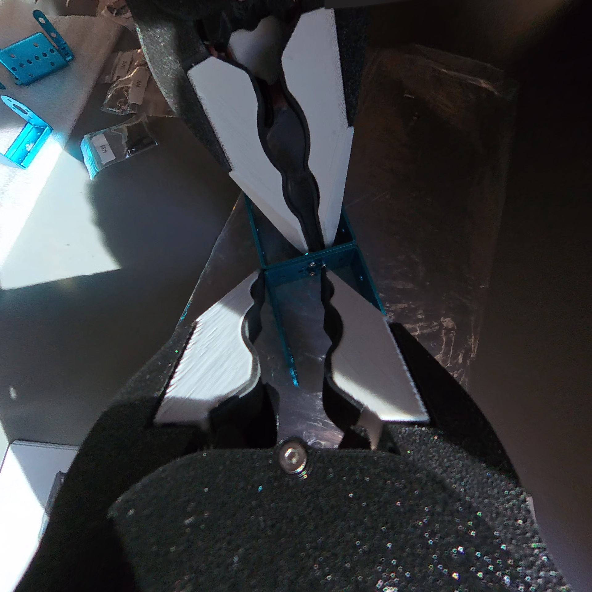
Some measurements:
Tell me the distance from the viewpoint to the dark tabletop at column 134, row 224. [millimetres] about 185 mm
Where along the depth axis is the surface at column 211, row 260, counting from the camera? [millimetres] about 172 mm
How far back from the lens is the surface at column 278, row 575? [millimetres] about 38 mm
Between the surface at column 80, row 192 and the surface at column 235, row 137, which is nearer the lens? the surface at column 235, row 137
